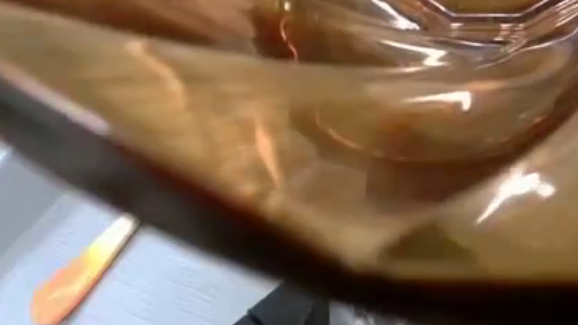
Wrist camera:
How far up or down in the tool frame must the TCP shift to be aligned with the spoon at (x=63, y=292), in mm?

39 mm down

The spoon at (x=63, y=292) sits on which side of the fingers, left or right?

left

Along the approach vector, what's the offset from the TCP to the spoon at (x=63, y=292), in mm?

about 51 mm

